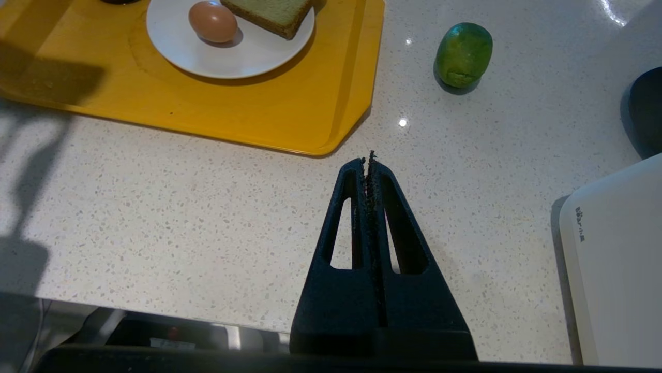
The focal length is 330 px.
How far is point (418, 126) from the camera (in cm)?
33.7
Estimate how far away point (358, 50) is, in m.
0.330
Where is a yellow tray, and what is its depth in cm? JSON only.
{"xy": [84, 66], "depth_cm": 36.1}
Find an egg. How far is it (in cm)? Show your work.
Location: (212, 19)
Opposite edges: (189, 22), (236, 22)
Apparent span = 236 − 189 = 47 px
Real span ≈ 4.9 cm
Depth = focal length × real span / apparent span = 330 × 4.9 / 47 = 34.4 cm
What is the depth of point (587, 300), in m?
0.259
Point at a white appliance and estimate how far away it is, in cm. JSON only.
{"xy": [610, 218], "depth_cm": 25.0}
